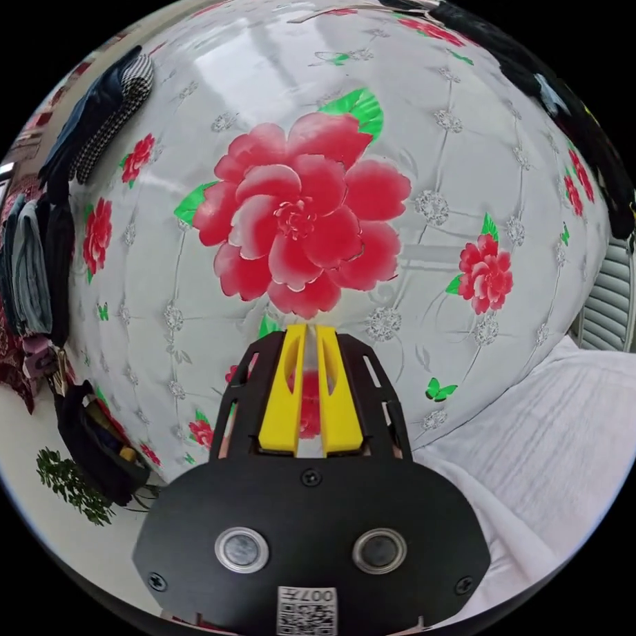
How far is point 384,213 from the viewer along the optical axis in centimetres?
18.8

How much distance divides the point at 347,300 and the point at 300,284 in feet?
0.184

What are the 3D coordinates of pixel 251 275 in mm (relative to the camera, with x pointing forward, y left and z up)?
(220, 78, 50)

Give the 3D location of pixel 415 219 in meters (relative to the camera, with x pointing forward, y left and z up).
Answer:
(0.185, -0.107, 0.109)

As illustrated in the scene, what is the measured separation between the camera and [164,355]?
0.271 m

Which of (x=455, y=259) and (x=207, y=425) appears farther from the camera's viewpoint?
(x=207, y=425)

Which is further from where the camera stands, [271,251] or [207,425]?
[207,425]

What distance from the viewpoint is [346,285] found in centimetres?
21.3

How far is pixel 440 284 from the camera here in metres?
0.200

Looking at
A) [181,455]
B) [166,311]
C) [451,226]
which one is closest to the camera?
[451,226]

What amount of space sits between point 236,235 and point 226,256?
1.13 inches

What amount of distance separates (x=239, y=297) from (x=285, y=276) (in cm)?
6.5

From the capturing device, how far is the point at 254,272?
0.719ft

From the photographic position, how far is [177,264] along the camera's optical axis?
226 mm

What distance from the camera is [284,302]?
225 mm

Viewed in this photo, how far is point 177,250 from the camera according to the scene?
221mm

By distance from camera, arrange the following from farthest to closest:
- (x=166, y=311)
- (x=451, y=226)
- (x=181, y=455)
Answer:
(x=181, y=455)
(x=166, y=311)
(x=451, y=226)

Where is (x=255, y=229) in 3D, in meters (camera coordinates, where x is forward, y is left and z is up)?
(0.206, 0.072, 0.103)

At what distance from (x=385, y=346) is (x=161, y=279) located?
1.089ft

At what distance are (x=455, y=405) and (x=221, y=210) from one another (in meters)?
0.423

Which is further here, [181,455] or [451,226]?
[181,455]

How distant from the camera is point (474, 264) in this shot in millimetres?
189

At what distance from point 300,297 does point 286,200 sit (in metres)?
0.113
